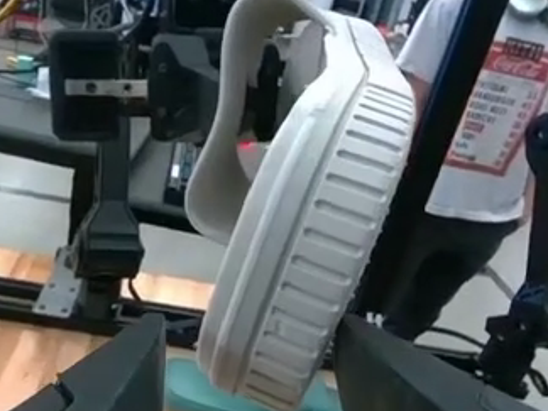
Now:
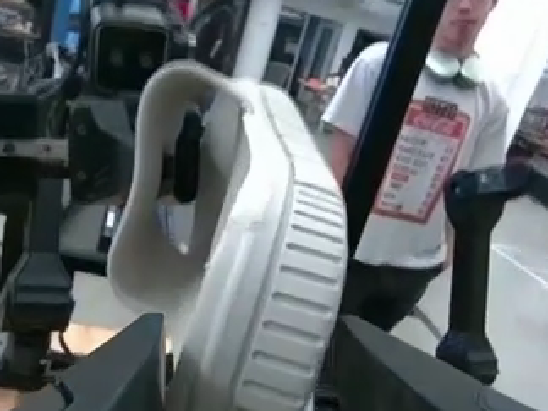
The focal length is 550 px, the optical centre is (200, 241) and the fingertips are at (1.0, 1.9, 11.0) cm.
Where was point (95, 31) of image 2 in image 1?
out of view
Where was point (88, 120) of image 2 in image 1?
[169, 57]
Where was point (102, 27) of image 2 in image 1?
out of view
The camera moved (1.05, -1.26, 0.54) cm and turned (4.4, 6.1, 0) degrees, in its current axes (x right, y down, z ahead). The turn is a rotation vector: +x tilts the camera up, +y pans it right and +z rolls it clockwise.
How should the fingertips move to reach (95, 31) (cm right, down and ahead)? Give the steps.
In image 1: out of view, so can't triangulate
Depth ~ 31.3 cm
Right of the camera ~ -6.0 cm
Down from the camera ~ -12.1 cm
From the fingertips = (right, down, depth) - fingertips = (-6.0, -12.1, 31.3) - (1.0, 1.9, 11.0) = (-7.0, -14.0, 20.3) cm
Between the fingers? no
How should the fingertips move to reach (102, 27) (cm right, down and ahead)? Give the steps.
In image 1: out of view, so can't triangulate
Depth ~ 31.2 cm
Right of the camera = (x - centre x) * depth / focal length = (102 - 200) * 31.2 / 550 = -5.6 cm
Down from the camera = (y - centre y) * depth / focal length = (27 - 241) * 31.2 / 550 = -12.1 cm
From the fingertips = (right, down, depth) - fingertips = (-5.6, -12.1, 31.2) - (1.0, 1.9, 11.0) = (-6.6, -14.0, 20.2) cm
Between the fingers? no
